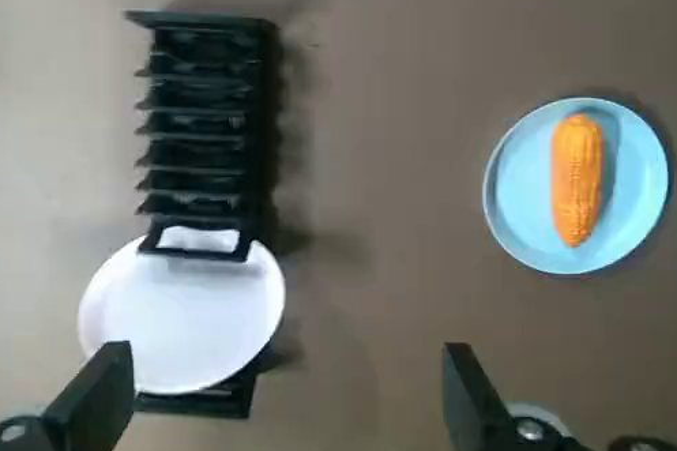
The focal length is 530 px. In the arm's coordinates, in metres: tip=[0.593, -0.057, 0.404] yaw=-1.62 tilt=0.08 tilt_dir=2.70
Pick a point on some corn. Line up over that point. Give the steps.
Corn: at (578, 139)
Going straight down, the gripper lands at: (325, 141)
Gap right in the picture ≈ 0.241 m
Gap up in the picture ≈ 0.006 m
Picture right, in the arm's axes = (cos(yaw), sin(yaw)) = (cos(-1.62), sin(-1.62)) = (-0.049, -0.999)
Picture up, in the arm's axes = (-sin(yaw), cos(yaw)) = (0.999, -0.049)
Move = gap right · picture right + gap up · picture up = 0.241 · (-0.049, -0.999) + 0.006 · (0.999, -0.049) = (-0.006, -0.241) m
New position = tip + move = (0.593, -0.057) + (-0.006, -0.241) = (0.587, -0.298) m
Length of the move = √((-0.006)² + (-0.241)²) = 0.241 m
Lined up before moving (within 0.02 m)? 0.241 ≥ 0.02, so no
